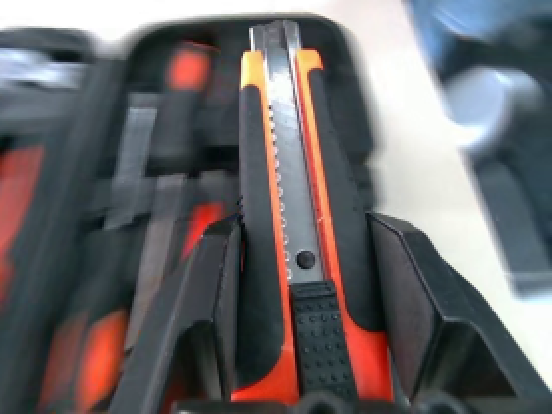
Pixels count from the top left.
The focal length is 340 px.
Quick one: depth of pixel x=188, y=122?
Approx. 178 mm
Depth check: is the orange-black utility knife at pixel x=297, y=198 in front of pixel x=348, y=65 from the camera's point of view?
Yep
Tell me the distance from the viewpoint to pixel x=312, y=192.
Approx. 96 mm
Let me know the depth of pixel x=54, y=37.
Approx. 223 mm
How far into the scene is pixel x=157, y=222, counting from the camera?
Approx. 157 mm
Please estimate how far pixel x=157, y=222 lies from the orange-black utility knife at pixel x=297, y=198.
Approx. 86 mm
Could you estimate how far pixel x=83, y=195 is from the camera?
Approx. 162 mm
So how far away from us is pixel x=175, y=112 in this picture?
Approx. 183 mm
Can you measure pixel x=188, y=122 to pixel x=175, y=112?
Approx. 12 mm
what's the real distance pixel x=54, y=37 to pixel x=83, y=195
Approx. 134 mm
